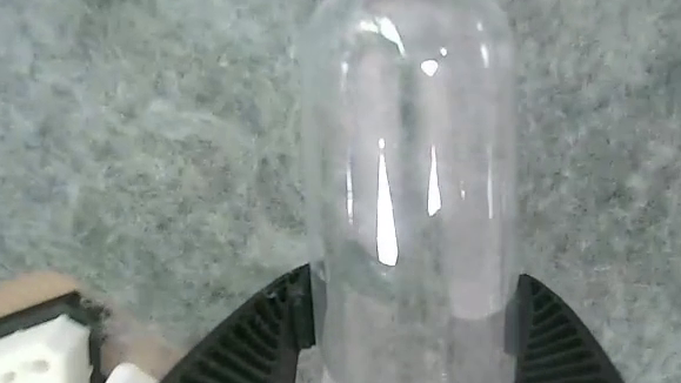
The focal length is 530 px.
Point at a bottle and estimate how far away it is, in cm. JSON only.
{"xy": [406, 47], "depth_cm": 13.0}
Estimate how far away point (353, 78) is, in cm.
13.2
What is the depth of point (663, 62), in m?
0.15
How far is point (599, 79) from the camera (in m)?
0.15
